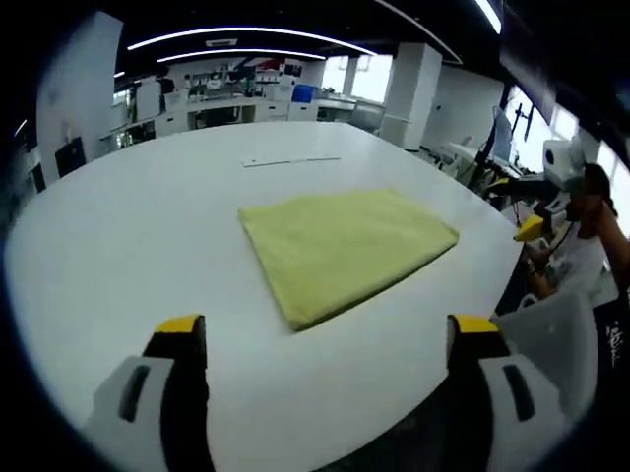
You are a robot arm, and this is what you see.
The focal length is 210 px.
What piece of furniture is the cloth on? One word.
table
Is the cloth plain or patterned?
plain, no pattern
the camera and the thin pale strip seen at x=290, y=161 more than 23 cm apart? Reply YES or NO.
YES
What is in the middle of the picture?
a folded yellow cloth
